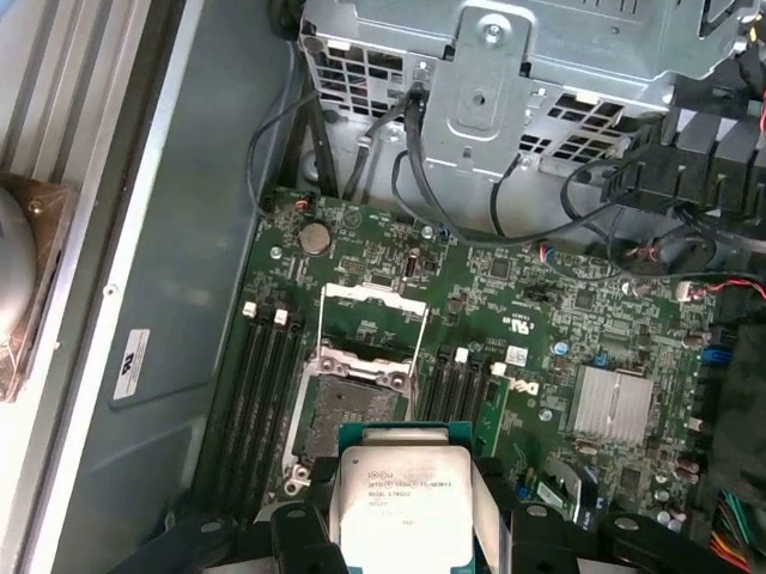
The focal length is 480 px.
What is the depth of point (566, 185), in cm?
30.2
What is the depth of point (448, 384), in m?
0.302
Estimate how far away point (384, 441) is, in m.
0.158
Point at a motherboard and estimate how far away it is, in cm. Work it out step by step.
Pixel: (371, 319)
Opposite edges: (226, 346), (686, 449)
Apparent size = √((686 − 226)² + (449 − 346)²) = 471 px
Actual size ≈ 30.4 cm
Depth = focal length × actual size / apparent size = 480 × 30.4 / 471 = 31.0 cm
